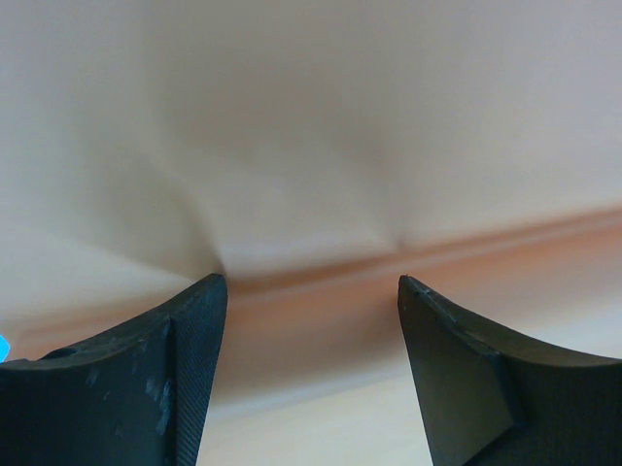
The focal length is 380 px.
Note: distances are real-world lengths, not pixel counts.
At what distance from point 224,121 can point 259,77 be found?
17 millimetres

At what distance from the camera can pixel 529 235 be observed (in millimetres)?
176

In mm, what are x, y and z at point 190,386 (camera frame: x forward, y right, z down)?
(107, -33, 43)

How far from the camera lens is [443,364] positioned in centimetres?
9.5

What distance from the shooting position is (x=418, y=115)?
0.429 feet

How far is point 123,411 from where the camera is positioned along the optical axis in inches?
2.74

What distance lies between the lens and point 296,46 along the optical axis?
110 millimetres

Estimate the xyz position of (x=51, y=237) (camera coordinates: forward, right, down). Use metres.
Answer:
(0.125, -0.085, 0.001)

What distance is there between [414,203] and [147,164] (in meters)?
0.099

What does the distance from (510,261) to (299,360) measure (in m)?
0.107

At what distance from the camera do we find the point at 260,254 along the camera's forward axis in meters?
0.148

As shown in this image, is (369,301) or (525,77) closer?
(525,77)

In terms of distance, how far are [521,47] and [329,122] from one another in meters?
0.069

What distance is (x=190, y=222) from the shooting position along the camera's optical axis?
5.26 inches

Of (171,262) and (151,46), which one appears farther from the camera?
(171,262)

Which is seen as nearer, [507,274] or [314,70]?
[314,70]

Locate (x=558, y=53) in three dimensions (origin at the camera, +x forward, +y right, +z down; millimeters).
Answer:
(130, 86, -62)

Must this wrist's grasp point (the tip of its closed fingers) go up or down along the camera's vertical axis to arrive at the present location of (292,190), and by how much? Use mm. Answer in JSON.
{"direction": "up", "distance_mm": 34}

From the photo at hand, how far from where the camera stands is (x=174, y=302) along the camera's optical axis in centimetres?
11.1

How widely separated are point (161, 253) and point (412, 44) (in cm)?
11.0

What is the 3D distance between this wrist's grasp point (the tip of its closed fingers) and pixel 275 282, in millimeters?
17

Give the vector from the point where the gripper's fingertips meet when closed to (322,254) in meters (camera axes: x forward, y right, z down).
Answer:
(0.005, 0.005, -0.010)

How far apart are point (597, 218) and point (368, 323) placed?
0.122 metres

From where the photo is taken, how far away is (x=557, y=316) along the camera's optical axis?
0.586ft

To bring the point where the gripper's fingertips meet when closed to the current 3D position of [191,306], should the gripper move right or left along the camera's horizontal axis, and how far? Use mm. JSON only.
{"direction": "left", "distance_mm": 34}

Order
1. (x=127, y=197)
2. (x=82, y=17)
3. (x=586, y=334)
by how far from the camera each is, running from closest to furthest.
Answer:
(x=82, y=17) → (x=127, y=197) → (x=586, y=334)

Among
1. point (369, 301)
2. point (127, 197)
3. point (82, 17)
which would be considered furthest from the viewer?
point (369, 301)
